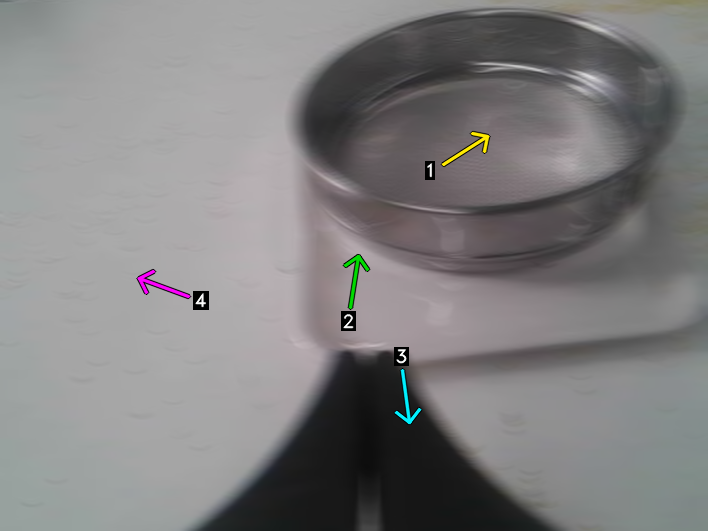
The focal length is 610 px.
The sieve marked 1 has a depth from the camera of 15.5 inches.
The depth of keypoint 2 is 13.2 inches.
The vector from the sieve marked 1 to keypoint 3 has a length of 13.0 inches.
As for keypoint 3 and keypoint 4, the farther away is keypoint 4.
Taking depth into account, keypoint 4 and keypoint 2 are 4.8 inches apart.
